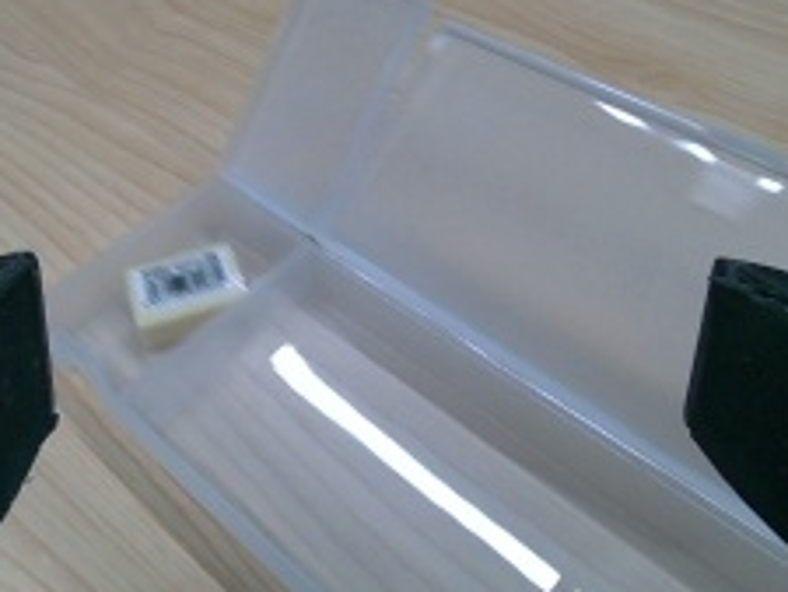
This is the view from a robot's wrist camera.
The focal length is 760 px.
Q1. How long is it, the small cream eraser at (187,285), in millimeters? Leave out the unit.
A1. 32

